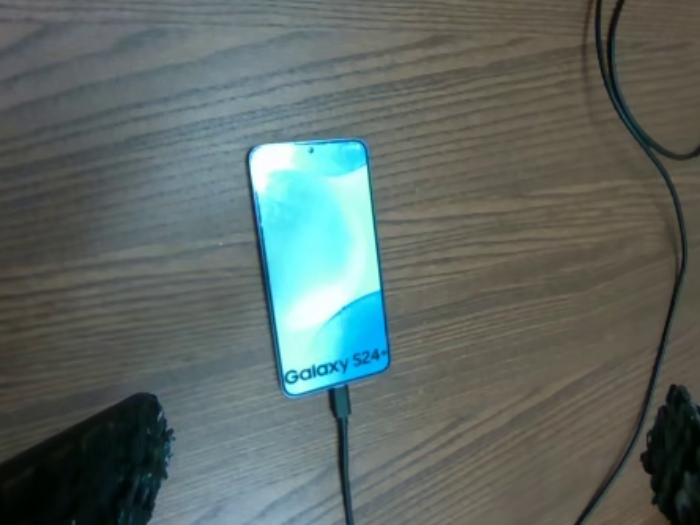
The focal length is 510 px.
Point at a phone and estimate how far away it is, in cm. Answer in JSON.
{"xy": [309, 175], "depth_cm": 31.6}
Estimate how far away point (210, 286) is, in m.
0.303
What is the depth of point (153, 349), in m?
0.291
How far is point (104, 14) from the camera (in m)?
0.267
